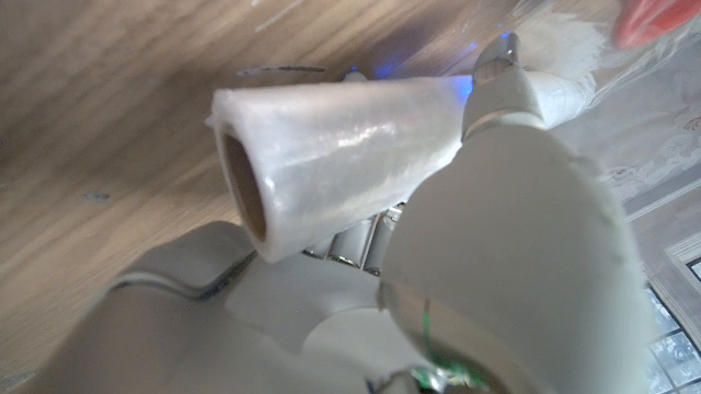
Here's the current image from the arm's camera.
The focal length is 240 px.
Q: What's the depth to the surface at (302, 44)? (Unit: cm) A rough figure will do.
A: 9 cm
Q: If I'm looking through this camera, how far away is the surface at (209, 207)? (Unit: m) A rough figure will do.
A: 0.16 m
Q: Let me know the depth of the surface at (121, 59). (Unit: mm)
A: 71 mm
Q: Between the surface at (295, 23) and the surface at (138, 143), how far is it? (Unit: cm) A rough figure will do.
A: 7 cm
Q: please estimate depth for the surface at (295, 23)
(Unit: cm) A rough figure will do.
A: 9 cm
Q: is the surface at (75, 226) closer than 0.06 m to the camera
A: No
